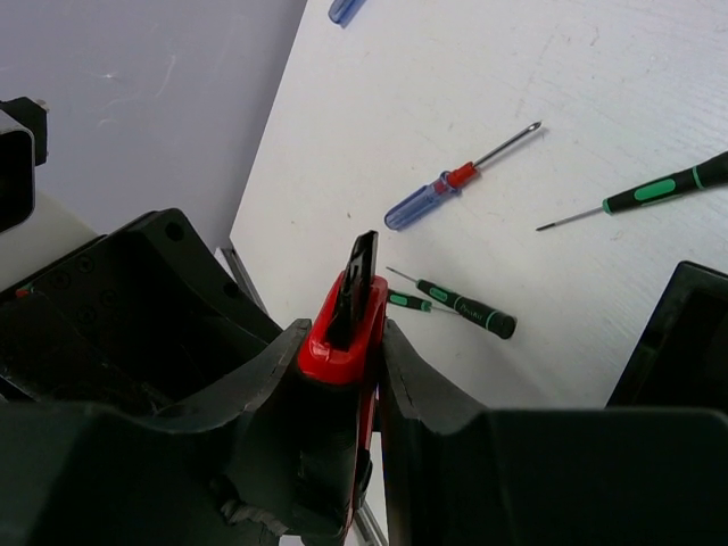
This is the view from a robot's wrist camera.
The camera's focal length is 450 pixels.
Where in the image can you see the blue-and-red screwdriver?
(427, 199)
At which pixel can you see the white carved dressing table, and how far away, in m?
The camera can't see the white carved dressing table from here.
How far does point (436, 366) sit from point (341, 43)?
0.373 m
What's the camera's distance to point (532, 481)?
0.030 m
